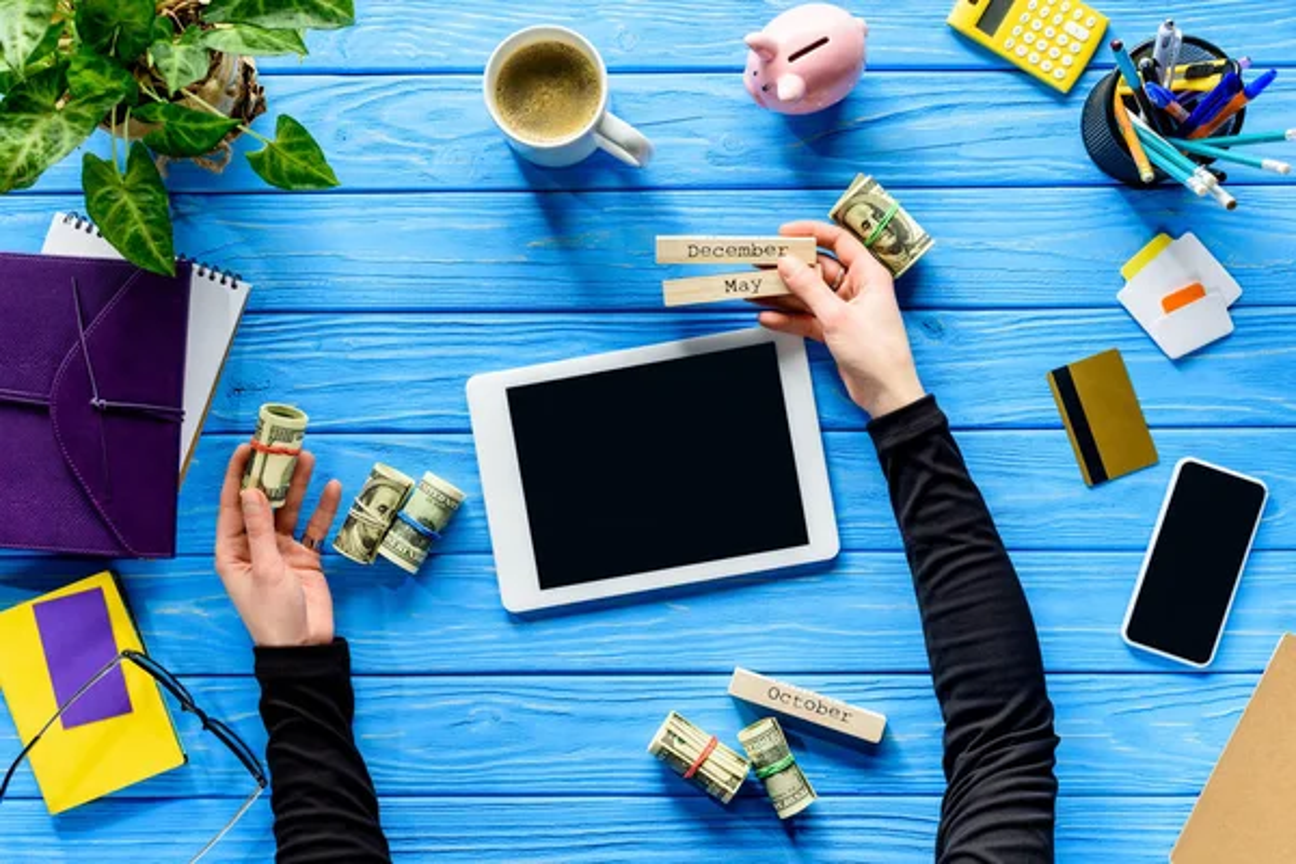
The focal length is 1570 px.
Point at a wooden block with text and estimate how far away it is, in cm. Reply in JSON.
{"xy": [733, 249], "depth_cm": 105.1}
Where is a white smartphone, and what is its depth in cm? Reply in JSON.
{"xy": [1195, 562], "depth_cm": 108.8}
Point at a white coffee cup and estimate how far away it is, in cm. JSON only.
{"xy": [582, 139], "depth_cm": 102.6}
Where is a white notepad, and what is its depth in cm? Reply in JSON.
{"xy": [201, 331], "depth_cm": 108.1}
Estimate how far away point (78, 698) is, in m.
1.088
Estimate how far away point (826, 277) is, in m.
1.077
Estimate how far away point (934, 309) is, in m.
1.096
